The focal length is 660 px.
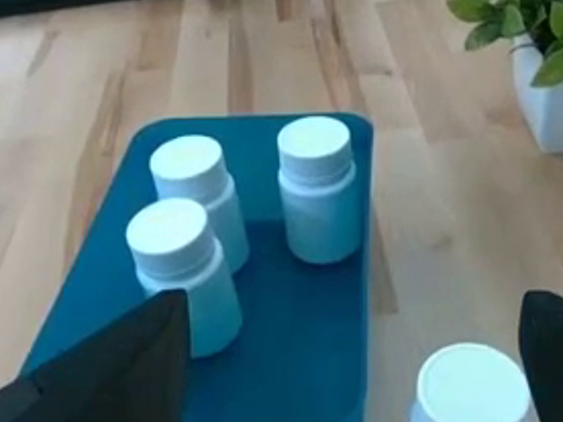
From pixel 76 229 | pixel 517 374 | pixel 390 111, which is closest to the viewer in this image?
pixel 517 374

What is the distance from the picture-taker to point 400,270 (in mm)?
351

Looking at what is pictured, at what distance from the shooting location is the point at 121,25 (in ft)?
2.048

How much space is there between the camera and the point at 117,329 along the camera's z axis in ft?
0.297

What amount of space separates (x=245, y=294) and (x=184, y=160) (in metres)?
0.078

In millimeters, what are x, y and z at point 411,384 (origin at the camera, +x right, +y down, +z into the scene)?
(59, 78, 297)

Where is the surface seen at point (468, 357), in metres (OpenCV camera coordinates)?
(0.063, 0.050, 0.223)

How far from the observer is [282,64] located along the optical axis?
531 millimetres

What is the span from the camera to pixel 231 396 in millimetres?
303

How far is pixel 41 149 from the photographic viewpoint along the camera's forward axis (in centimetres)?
47.6

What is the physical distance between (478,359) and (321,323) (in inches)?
4.59

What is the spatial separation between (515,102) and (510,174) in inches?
3.17

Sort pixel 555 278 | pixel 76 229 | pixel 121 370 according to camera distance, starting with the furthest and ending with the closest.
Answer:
pixel 76 229 → pixel 555 278 → pixel 121 370

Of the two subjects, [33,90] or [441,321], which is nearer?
[441,321]

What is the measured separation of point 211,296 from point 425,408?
0.397 ft

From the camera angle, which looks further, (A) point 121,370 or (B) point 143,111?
(B) point 143,111

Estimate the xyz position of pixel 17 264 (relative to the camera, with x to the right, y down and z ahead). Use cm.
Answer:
(-15.3, 3.1, 38.8)

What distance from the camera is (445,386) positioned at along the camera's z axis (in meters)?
0.216

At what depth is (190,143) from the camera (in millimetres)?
334

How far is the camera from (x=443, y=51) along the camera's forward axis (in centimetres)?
51.7

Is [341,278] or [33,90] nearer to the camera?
[341,278]

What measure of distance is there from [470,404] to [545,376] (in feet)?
0.399

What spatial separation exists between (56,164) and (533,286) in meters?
0.319
